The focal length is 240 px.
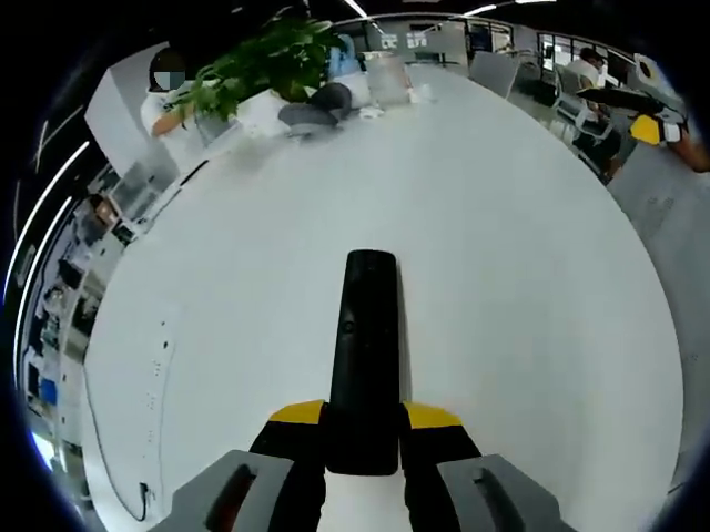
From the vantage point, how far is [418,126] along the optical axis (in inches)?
12.32

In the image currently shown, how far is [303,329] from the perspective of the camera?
6.72 inches

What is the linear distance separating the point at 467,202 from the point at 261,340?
22.5 cm

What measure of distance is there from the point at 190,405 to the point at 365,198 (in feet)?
0.895

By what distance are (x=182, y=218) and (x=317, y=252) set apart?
362mm

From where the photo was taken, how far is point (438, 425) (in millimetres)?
80

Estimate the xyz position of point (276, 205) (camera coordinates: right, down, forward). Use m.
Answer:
(-0.112, -0.098, 0.266)

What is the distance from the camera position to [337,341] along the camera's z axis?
5.01 inches

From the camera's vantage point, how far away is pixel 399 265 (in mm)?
182

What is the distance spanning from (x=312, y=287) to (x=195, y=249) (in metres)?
0.221

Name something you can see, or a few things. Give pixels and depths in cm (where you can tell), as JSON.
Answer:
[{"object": "thin cable", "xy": [98, 432]}, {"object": "white table", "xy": [499, 255], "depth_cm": 16.8}, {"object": "long black remote control", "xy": [364, 356], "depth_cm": 11.8}]

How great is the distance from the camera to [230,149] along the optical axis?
50.8cm

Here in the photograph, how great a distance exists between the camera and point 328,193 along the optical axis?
0.253m

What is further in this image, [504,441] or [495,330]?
[495,330]

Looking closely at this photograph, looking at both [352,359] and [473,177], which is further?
[473,177]

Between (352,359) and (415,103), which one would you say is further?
(415,103)

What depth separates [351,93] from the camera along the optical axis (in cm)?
37.0

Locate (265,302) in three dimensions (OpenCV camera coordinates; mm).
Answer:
(-88, 15, 192)
